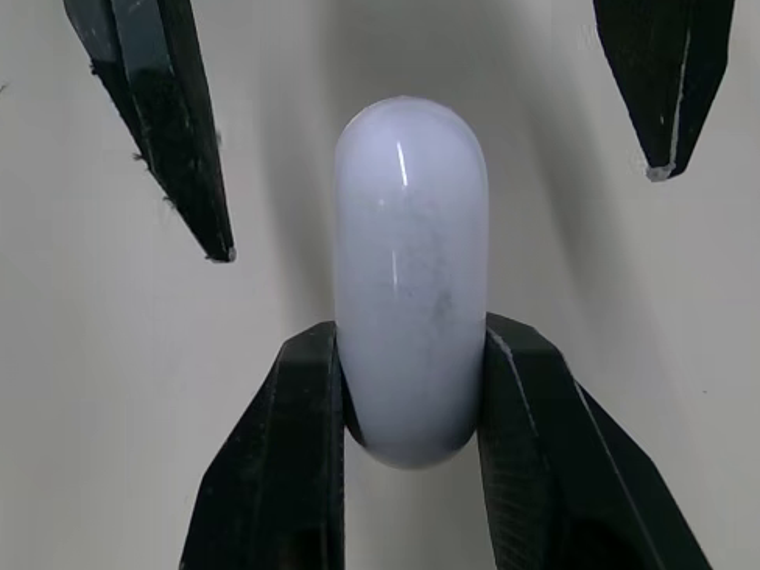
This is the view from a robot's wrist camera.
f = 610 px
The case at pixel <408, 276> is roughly 0.020 m across.
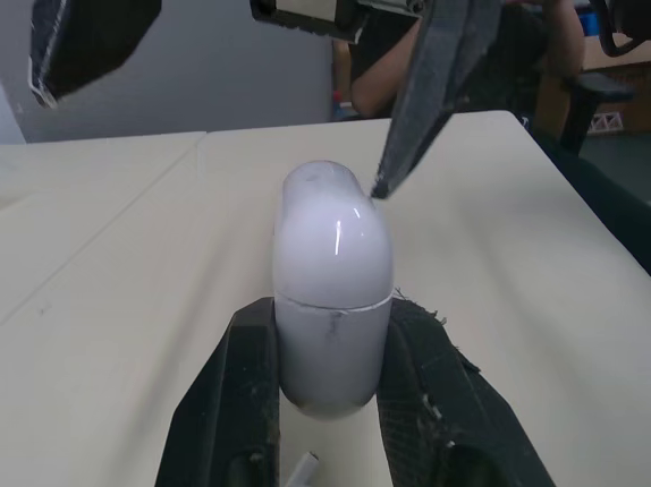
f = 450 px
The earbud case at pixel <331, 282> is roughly 0.020 m across.
